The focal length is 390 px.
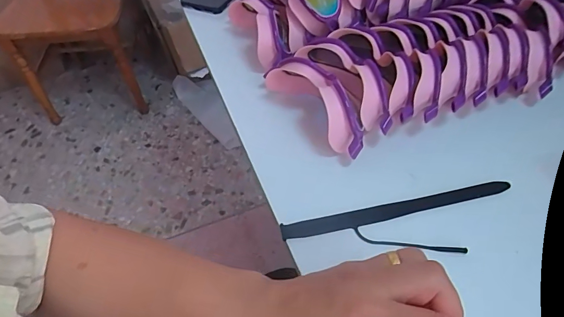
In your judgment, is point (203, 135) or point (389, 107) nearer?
point (389, 107)

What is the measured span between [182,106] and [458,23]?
1.22 metres

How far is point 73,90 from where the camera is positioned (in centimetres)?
168.8

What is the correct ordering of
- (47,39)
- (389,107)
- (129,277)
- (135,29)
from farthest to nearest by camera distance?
(135,29), (47,39), (389,107), (129,277)

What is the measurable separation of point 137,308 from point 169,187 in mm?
1065

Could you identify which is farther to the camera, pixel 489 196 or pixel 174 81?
pixel 174 81

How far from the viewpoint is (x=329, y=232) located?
1.142 ft

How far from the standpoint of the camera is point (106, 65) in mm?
1710

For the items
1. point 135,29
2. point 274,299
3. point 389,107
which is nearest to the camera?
point 274,299

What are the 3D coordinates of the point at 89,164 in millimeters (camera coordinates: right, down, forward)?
(-673, 21, 1378)

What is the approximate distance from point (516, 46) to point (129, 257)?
1.395 feet

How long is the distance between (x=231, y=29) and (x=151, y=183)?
891 mm

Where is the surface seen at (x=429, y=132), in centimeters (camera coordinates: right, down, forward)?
(15.3, -2.7, 40.9)

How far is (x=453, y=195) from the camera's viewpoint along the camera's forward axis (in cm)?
36.0

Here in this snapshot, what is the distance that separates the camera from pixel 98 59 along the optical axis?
5.604ft

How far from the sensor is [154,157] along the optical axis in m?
1.39

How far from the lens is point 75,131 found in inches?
58.68

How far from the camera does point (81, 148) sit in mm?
1447

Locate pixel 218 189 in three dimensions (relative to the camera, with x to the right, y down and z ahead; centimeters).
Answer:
(-20.7, 9.9, 127.4)

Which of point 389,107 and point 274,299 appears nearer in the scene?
point 274,299

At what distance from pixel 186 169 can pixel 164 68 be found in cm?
47.0

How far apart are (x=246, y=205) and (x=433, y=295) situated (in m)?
1.02

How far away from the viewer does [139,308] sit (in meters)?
0.28
